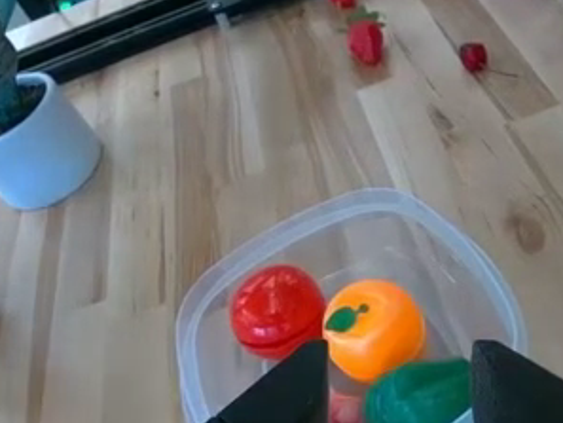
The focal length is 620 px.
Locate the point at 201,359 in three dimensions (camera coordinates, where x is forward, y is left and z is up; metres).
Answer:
(0.379, 0.048, -0.091)

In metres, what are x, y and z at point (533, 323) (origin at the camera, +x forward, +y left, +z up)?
(0.320, -0.138, -0.061)

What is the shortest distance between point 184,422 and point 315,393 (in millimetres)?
298

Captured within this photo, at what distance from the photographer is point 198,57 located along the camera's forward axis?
64.6 centimetres

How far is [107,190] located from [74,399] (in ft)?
0.66

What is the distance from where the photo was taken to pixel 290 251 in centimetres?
41.3

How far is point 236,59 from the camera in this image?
619 mm

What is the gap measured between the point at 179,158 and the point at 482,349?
46.6 cm

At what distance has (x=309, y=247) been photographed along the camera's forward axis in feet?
1.35

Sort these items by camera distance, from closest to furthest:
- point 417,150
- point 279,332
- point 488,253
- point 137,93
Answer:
point 279,332, point 488,253, point 417,150, point 137,93

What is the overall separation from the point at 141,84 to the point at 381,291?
1.396 ft

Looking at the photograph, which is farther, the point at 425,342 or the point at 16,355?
the point at 16,355

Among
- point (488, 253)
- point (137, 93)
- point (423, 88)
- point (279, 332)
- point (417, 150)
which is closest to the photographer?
point (279, 332)

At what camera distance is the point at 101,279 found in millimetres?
470

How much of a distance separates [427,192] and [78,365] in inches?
10.30

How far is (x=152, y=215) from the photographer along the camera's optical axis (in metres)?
0.50

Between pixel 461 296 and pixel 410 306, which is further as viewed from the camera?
pixel 461 296

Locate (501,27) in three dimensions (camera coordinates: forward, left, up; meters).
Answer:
(0.511, -0.185, 0.154)

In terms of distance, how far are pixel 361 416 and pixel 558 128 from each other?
0.806ft

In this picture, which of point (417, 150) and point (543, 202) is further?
point (417, 150)

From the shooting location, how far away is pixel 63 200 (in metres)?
0.56

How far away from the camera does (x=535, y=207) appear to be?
37.2 cm

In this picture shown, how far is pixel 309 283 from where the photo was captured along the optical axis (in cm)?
34.5
